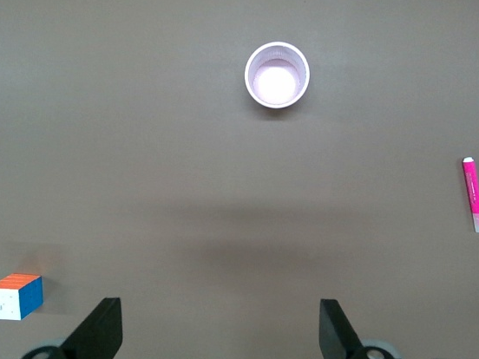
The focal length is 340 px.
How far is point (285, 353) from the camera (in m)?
0.635
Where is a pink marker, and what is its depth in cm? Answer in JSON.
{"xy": [475, 195], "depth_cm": 55.5}
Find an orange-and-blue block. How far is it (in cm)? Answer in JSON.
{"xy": [16, 296], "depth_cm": 59.8}
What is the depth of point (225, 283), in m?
0.622
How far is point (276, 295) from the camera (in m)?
0.617
